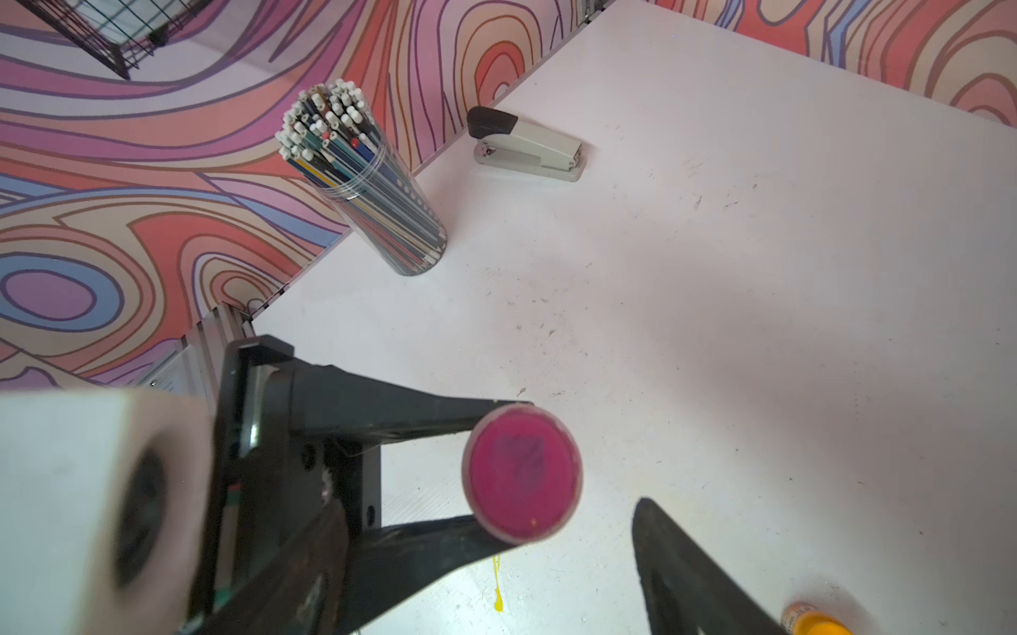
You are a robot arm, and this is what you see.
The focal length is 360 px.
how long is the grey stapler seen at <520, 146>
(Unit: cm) ~14.4 centimeters
